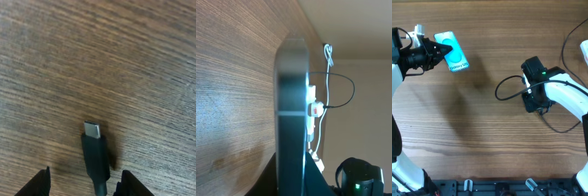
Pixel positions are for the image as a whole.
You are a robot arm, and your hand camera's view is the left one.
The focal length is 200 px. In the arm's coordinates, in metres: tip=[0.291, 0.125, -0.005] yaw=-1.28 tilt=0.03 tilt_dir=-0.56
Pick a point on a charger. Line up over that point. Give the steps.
Charger: pixel (96, 157)
Spot straight below the gripper: (84, 172)
Error right in the picture ≈ 0.005 m
Error up in the picture ≈ 0.010 m
Picture right, in the arm's axes = (cos(yaw), sin(yaw)) = (cos(-1.28), sin(-1.28)) = (0.287, -0.958)
Picture up, in the arm's axes = (-sin(yaw), cos(yaw)) = (0.958, 0.287)
Move = error right × picture right + error up × picture up = 0.005 × (0.287, -0.958) + 0.010 × (0.958, 0.287) = (0.011, -0.002) m
Target = tip + move = (0.291, 0.125) + (0.011, -0.002) = (0.302, 0.123) m
Length of the move = √(0.011² + (-0.002)²) = 0.011 m
Already lined up (within 0.02 m)? 0.011 < 0.02, so yes
